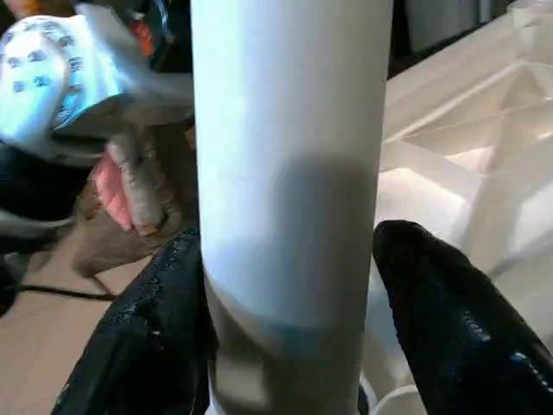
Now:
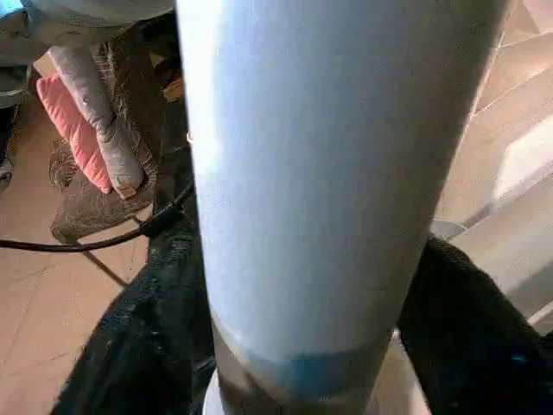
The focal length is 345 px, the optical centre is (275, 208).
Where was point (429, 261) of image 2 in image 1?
on the gripper
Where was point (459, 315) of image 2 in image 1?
on the gripper
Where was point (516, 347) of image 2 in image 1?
on the gripper
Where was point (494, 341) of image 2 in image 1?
on the gripper
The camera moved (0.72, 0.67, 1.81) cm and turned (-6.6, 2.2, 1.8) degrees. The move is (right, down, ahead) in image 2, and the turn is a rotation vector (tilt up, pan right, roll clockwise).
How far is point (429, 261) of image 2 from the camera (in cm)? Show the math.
Match in image 1: it moves with the camera, so can't triangulate
Depth ≈ 7.6 cm
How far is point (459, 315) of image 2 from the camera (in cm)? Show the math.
Match in image 1: it moves with the camera, so can't triangulate
Depth ≈ 6.7 cm
